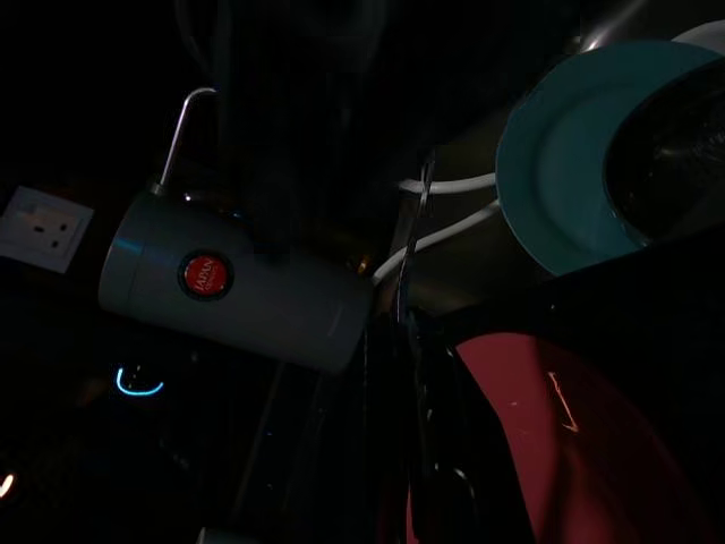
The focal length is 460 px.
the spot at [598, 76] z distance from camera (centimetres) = 34.1
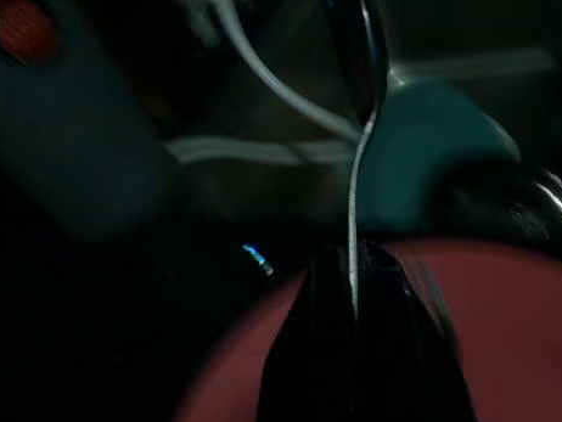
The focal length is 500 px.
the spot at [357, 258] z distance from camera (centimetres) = 9.6
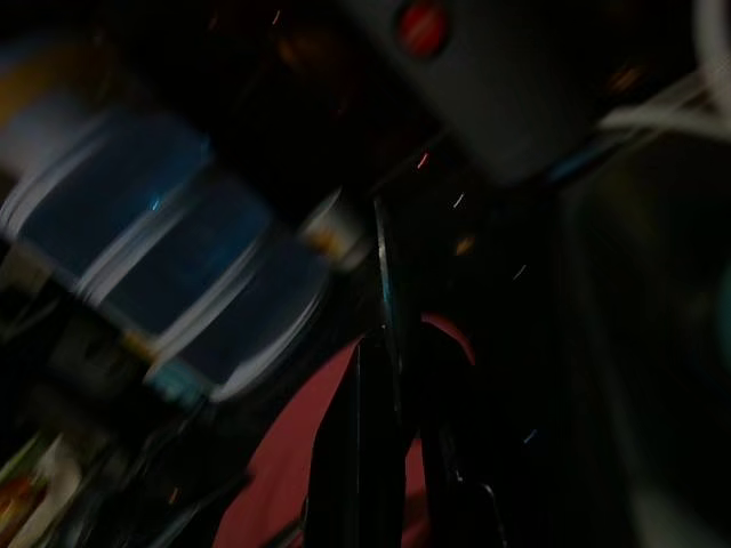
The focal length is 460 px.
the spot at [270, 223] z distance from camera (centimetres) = 59.8
